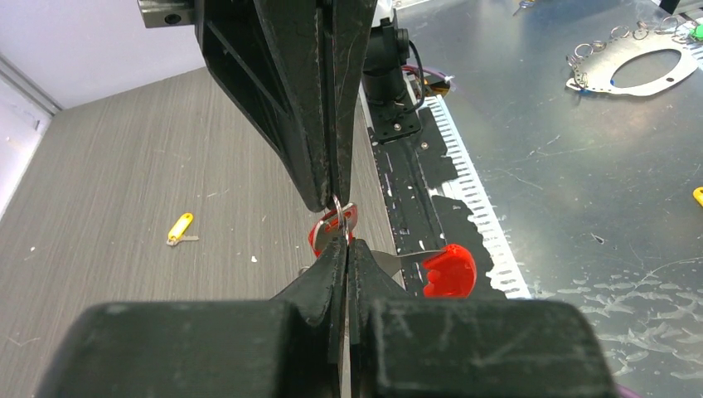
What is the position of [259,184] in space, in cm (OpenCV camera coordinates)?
(-14.3, -2.6, 56.3)

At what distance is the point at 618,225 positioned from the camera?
399 millimetres

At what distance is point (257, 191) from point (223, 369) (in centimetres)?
54.2

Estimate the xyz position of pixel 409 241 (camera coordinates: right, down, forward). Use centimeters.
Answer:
(7.4, 5.1, 45.0)

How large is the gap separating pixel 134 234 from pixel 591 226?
0.640 metres

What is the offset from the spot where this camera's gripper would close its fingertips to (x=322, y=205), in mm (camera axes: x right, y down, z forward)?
(-8, -16, -12)

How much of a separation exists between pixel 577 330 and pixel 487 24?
0.737m

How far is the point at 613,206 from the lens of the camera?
412 millimetres

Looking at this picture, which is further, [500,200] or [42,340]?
[42,340]

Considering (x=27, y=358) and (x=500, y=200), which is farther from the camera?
(x=27, y=358)

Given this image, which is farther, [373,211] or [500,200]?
[373,211]

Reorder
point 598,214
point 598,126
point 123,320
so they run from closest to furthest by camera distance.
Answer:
1. point 123,320
2. point 598,214
3. point 598,126

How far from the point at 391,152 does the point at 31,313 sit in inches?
23.12

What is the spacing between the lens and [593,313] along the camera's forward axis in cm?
35.7

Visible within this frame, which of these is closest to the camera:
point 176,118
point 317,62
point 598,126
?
point 317,62

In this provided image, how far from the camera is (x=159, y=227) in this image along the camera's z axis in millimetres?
562

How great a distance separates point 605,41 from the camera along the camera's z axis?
55.6cm

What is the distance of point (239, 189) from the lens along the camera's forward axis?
1.860ft

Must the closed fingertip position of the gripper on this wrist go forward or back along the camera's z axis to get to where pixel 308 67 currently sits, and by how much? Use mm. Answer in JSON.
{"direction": "back", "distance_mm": 41}

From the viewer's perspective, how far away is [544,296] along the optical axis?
14.86 inches

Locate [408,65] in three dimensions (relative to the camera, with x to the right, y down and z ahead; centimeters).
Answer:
(9.7, -23.0, 60.8)

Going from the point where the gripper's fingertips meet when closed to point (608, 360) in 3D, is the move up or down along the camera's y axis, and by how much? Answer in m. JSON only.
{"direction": "down", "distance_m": 0.132}

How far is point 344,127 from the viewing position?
0.124 meters

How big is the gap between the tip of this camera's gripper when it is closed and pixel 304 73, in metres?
0.071

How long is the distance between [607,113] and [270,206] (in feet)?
1.606

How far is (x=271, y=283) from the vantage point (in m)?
0.462

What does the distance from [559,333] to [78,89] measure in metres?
1.071
